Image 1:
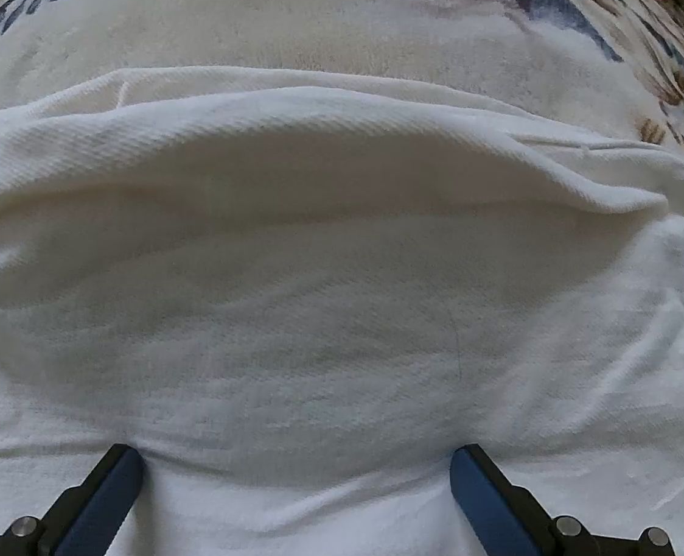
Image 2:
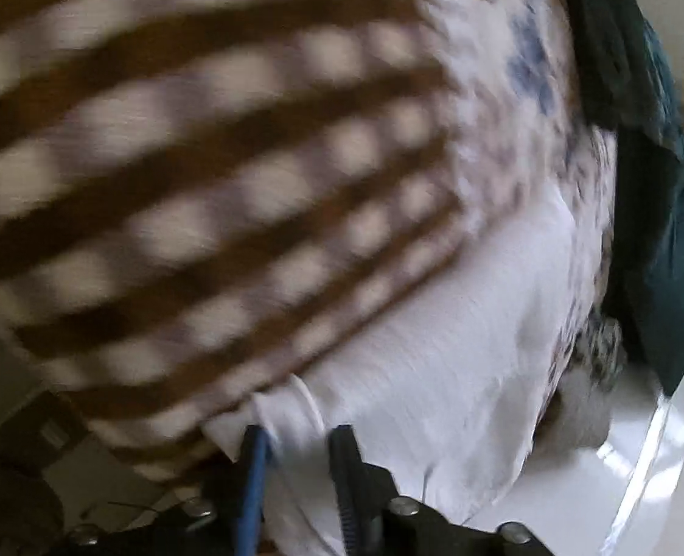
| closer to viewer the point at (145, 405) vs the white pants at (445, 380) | the point at (145, 405) |
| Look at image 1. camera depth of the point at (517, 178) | 9.7 cm |
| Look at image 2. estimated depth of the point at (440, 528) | 6.1 cm |
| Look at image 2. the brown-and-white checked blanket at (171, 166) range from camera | 7.3 cm |
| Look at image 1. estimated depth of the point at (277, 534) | 8.7 cm |
